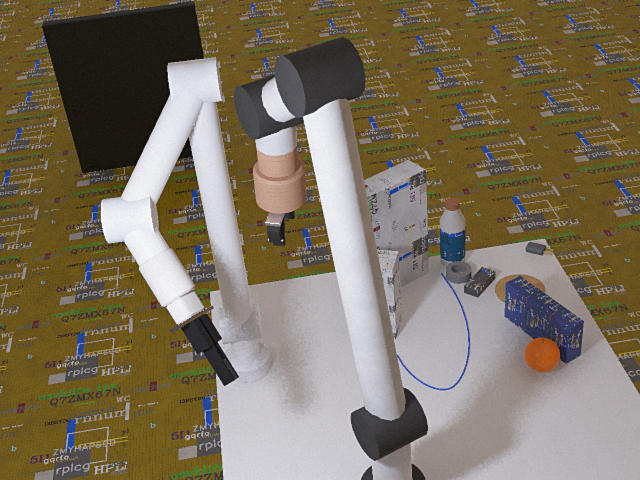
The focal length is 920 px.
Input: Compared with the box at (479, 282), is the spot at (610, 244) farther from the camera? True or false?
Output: true
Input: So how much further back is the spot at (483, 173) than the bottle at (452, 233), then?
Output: 1.57 metres
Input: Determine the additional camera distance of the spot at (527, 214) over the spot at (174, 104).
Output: 1.87 metres
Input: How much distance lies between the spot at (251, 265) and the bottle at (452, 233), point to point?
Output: 1.32 metres
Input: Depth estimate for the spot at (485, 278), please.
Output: 1.92 metres
